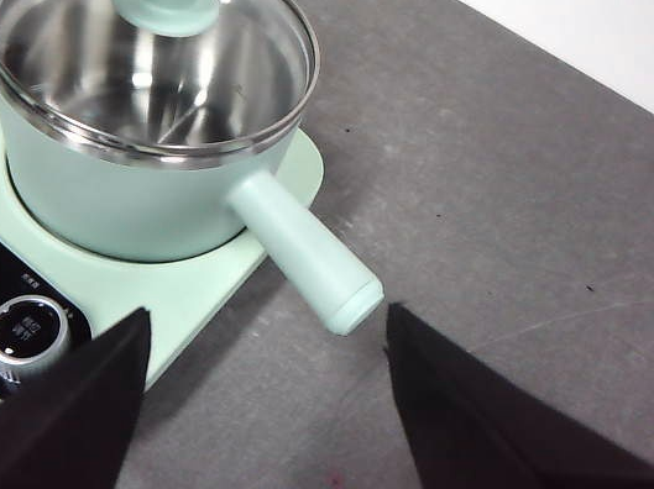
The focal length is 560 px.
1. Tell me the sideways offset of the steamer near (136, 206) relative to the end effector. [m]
Left 0.060 m.
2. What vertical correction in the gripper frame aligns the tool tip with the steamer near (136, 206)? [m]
Down 0.026 m.
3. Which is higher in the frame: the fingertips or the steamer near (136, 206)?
The steamer near (136, 206).
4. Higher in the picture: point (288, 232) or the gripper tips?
Point (288, 232).
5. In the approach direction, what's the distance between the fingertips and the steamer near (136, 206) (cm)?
12.9 cm.
